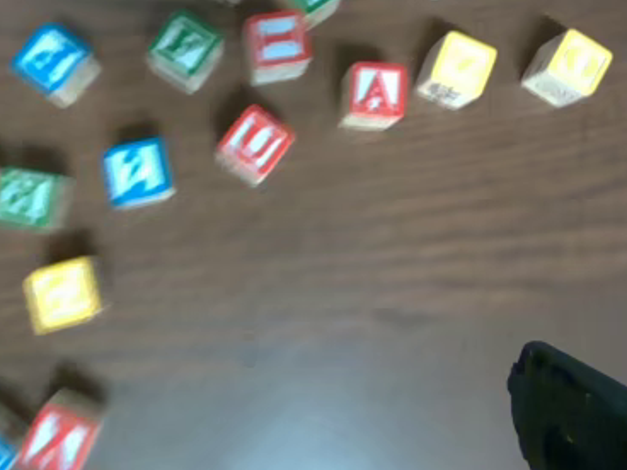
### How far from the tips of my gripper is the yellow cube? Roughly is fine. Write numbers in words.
Twenty-six centimetres

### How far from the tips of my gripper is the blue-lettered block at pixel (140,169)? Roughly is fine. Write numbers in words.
Twenty-one centimetres

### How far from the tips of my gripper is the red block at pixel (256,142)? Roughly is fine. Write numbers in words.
Twenty-one centimetres

